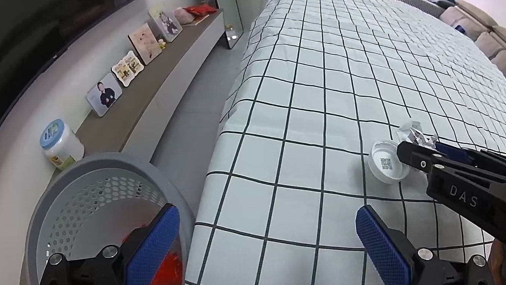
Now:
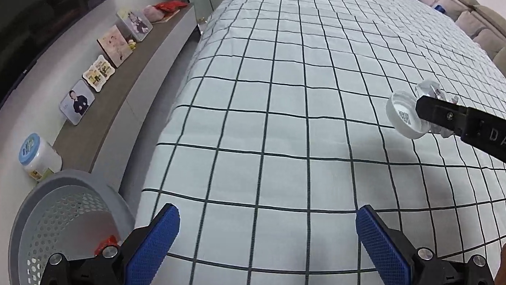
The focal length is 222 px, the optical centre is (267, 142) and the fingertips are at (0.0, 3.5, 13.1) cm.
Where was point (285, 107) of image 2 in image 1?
[339, 110]
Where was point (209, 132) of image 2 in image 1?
[275, 125]
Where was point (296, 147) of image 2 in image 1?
[351, 144]
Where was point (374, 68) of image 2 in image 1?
[408, 83]
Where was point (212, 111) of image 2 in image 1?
[275, 107]
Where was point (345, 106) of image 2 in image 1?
[388, 114]
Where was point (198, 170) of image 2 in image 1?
[267, 158]
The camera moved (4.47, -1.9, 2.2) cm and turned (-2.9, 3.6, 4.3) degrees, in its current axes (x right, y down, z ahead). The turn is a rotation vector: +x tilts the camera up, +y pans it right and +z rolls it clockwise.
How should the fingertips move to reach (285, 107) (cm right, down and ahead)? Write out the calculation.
Same point in image 1: (339, 110)
Lens distortion: too large to triangulate
Depth ≈ 22.0 cm
Right of the camera = (x - centre x) · depth / focal length = (285 - 267) · 22.0 / 222 = 1.8 cm
Down from the camera = (y - centre y) · depth / focal length = (107 - 142) · 22.0 / 222 = -3.5 cm
From the fingertips = (right, down, depth) - fingertips = (1.8, -3.5, 22.0) - (0.0, 3.5, 13.1) = (1.8, -7.0, 8.9) cm
Between the fingers? no
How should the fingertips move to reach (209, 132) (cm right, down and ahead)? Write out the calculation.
Same point in image 1: (275, 125)
Lens distortion: small
With the camera's turn undone = (275, 125) rotated by (2.9, -3.6, -4.3) degrees = (259, 114)
Shift in x = 259 - 209 = 50 px
Pixels from centre = 259 - 267 = -8 px
Depth = (focal length · move right - pixels from centre · move ahead) / shift = (222 · 4.47 - (-8) · 2.2) / 50 = (992.34 - (-17.6)) / 50 = 1009.94 / 50 = 20.2 cm
Right of the camera = (x - centre x) · depth / focal length = (209 - 267) · 20.2 / 222 = -5.3 cm
Down from the camera = (y - centre y) · depth / focal length = (132 - 142) · 20.2 / 222 = -0.9 cm
From the fingertips = (right, down, depth) - fingertips = (-5.3, -0.9, 20.2) - (0.0, 3.5, 13.1) = (-5.3, -4.4, 7.1) cm
Between the fingers? no
